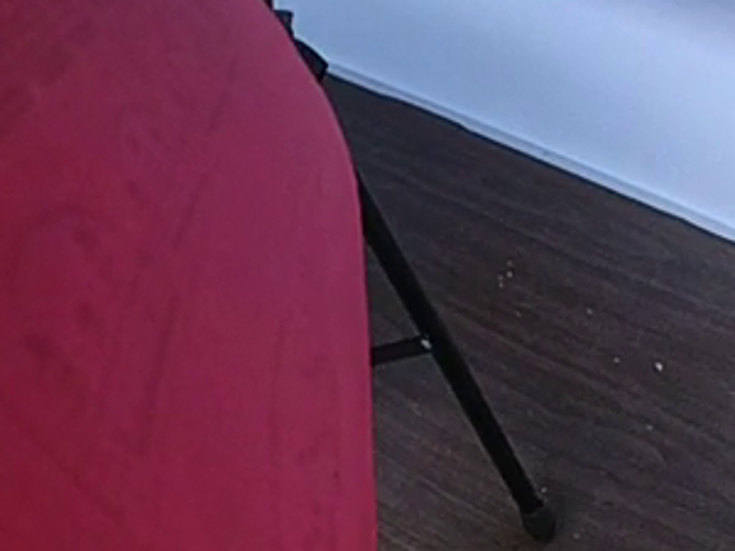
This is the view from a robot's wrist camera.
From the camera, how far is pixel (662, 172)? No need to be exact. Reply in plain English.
From where the picture was taken, pixel (662, 172) is about 28 inches away.

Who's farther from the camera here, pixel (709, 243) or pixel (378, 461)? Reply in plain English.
Checking pixel (709, 243) against pixel (378, 461), the farther from the camera turns out to be pixel (709, 243).

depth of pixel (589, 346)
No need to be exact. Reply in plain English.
The camera sees pixel (589, 346) at a depth of 23 inches.

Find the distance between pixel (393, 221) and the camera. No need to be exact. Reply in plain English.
The estimated depth of pixel (393, 221) from the camera is 27 inches.

